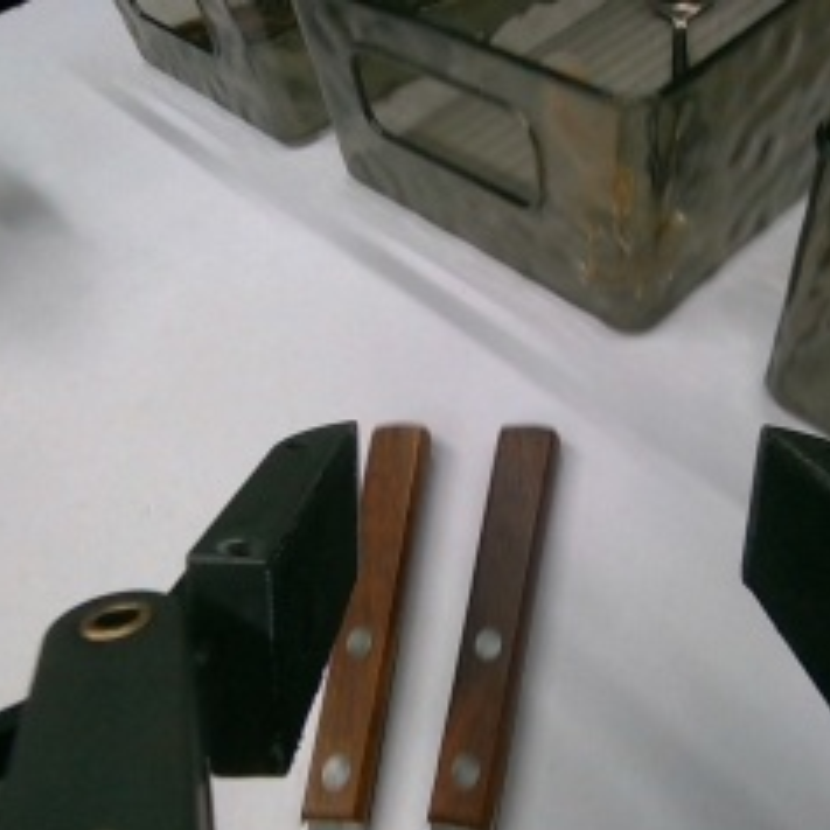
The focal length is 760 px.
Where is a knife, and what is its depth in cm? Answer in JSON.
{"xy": [499, 618], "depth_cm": 17.1}
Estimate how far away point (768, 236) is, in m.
0.24
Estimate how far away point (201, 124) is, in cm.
34.4
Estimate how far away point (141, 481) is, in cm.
22.2
